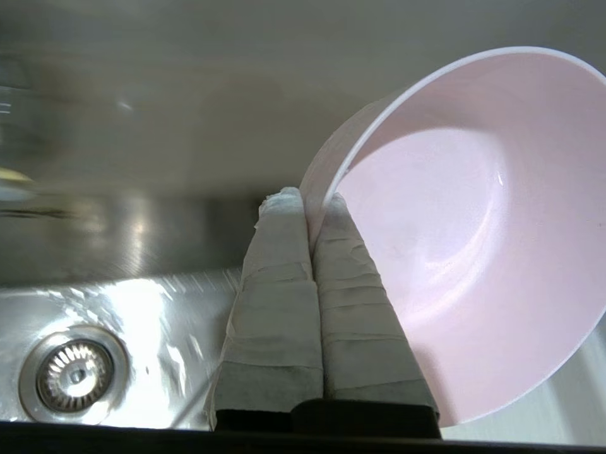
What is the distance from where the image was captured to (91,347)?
463 millimetres

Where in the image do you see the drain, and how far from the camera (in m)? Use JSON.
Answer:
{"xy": [74, 372], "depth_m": 0.448}

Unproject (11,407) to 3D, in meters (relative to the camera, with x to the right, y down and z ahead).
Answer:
(-0.323, 0.200, 0.416)

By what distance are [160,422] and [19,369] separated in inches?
6.81

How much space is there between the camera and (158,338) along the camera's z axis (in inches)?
19.10

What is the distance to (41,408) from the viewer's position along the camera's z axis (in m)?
0.424

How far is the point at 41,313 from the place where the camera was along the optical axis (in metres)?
0.461

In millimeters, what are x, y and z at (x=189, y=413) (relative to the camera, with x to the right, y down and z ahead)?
(-133, 218, 459)

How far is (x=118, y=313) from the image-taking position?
48.4 centimetres

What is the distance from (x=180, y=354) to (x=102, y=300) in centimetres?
11.9

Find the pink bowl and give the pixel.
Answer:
(490, 234)

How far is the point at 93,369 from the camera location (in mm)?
455

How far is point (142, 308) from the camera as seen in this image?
49.4 cm

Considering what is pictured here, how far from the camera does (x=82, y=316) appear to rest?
0.472m

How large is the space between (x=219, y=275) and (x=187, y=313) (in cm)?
6.3
